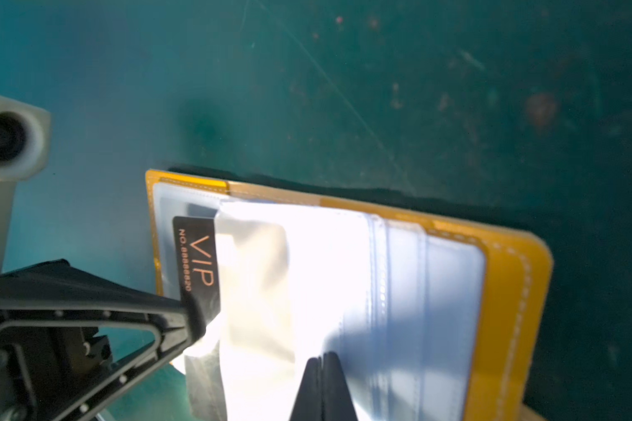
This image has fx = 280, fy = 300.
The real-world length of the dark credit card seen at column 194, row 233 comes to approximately 3.8 centimetres.
